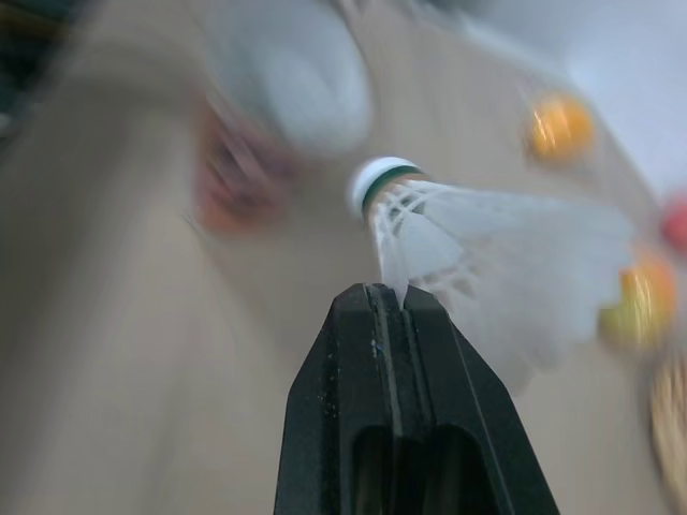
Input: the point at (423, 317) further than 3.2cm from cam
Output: yes
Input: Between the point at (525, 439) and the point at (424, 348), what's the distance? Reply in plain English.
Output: Roughly 1.9cm in a straight line.
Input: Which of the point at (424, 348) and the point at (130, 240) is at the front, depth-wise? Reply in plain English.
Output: The point at (424, 348), I think.
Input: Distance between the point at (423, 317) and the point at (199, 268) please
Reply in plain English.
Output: Just about 19.2cm.
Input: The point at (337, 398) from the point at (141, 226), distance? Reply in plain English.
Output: Estimated: 21.5cm.
